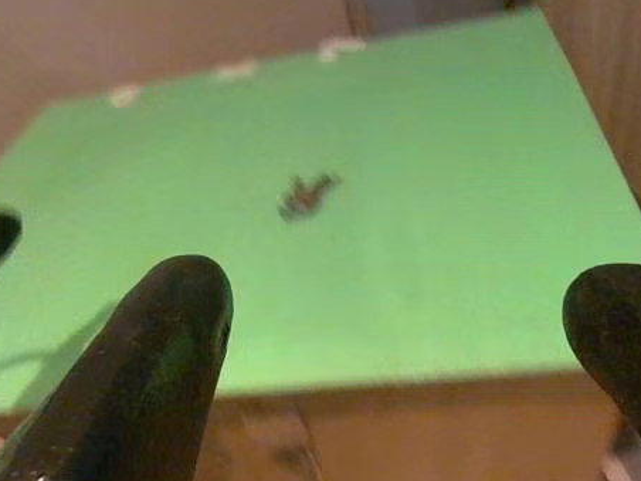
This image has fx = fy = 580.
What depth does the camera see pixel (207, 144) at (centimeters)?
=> It's roughly 53.6 cm from the lens.
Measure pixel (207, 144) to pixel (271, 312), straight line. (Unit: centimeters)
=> It's about 22.7 cm.
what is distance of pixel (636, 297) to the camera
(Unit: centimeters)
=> Looks like 8.0 cm.
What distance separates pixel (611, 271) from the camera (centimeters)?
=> Roughly 8.8 cm from the viewpoint.
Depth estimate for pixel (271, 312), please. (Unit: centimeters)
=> It's 36.8 cm away.
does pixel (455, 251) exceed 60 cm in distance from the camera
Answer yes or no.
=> No.
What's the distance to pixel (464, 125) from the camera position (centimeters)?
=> Maybe 45.4 cm.
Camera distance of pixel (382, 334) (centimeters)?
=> Roughly 33.2 cm.
